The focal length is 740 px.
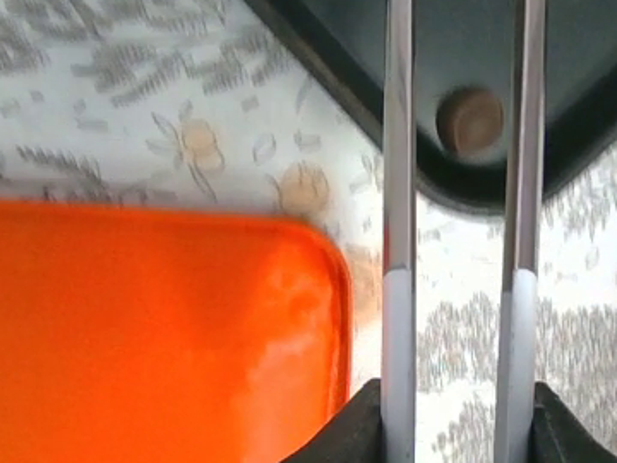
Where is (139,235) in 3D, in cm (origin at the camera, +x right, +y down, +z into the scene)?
(-5.5, 0.2, 26.7)

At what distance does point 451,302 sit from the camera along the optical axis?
275 mm

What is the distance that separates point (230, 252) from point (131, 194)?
3.7 cm

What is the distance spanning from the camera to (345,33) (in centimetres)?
25.6

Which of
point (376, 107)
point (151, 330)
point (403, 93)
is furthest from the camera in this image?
point (151, 330)

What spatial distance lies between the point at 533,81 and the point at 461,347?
0.561ft

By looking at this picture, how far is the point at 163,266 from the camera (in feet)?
0.883

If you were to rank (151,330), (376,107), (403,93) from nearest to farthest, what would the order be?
(403,93)
(376,107)
(151,330)

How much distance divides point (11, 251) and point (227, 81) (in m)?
0.090

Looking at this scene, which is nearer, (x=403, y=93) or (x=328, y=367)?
(x=403, y=93)

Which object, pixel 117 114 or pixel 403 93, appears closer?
pixel 403 93

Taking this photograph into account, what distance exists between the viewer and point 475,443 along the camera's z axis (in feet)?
0.941

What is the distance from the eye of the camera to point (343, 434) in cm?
10.9

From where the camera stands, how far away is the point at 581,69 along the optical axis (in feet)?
0.847

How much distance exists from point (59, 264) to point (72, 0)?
0.084 m

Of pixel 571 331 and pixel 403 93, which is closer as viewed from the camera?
pixel 403 93

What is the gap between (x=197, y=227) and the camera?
26.7 centimetres

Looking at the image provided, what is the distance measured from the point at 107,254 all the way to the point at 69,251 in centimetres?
1.2

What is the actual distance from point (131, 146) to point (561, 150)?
0.479ft

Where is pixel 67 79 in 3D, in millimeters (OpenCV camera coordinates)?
(-74, -47, 260)

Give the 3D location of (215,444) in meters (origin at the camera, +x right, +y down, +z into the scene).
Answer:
(-0.034, 0.079, 0.281)

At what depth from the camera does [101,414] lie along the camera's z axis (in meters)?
0.278

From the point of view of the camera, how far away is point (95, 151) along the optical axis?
26.4 cm
